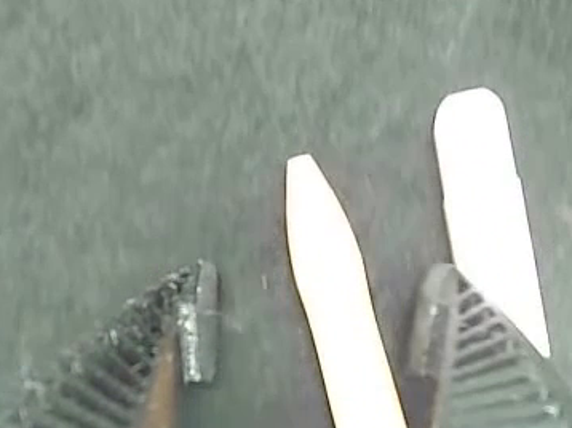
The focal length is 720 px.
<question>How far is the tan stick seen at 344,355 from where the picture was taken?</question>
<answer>Around 114 mm</answer>
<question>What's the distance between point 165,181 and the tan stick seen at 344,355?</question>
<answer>Around 39 mm</answer>
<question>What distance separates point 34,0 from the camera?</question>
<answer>Around 107 mm</answer>
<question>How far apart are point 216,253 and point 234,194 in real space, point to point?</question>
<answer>Around 10 mm</answer>
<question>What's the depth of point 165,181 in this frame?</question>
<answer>Around 111 mm</answer>
